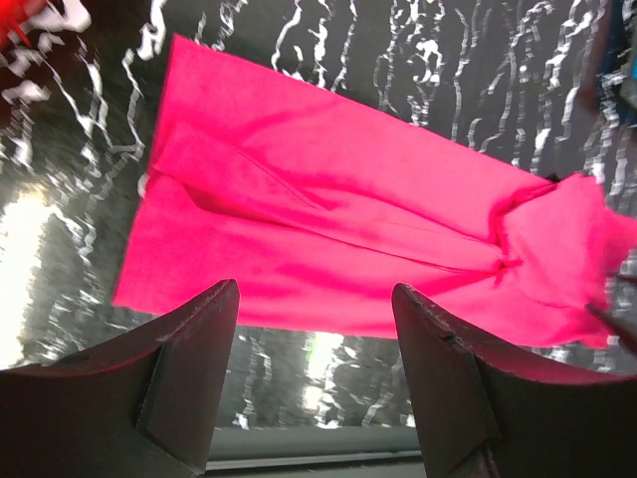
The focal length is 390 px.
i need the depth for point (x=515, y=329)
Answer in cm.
45.5 cm
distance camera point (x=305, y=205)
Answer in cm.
32.5 cm
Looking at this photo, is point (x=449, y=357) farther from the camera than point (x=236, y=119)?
no
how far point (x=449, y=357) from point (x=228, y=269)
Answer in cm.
24.7 cm
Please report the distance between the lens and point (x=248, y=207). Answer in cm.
30.5 cm
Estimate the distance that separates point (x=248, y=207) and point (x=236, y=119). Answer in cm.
6.9 cm
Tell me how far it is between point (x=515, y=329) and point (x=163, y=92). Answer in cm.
44.0 cm
